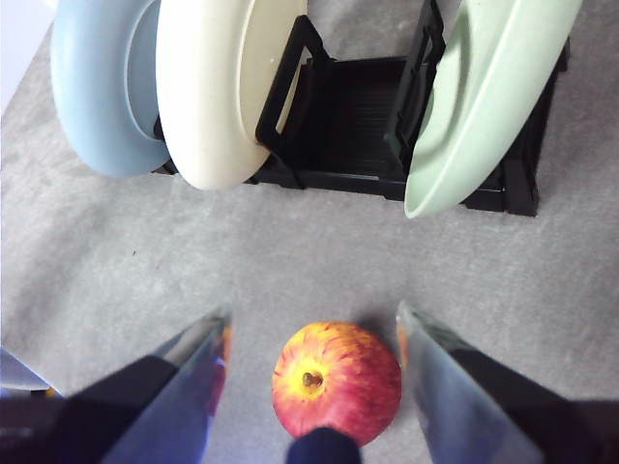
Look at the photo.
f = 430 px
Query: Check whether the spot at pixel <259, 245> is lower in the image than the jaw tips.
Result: No
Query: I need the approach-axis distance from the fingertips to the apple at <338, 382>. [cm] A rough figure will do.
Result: 7 cm
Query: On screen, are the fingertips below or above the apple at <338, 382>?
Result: Above
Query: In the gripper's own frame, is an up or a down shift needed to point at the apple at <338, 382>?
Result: Down
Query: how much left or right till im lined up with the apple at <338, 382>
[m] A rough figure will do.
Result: Right by 0.01 m
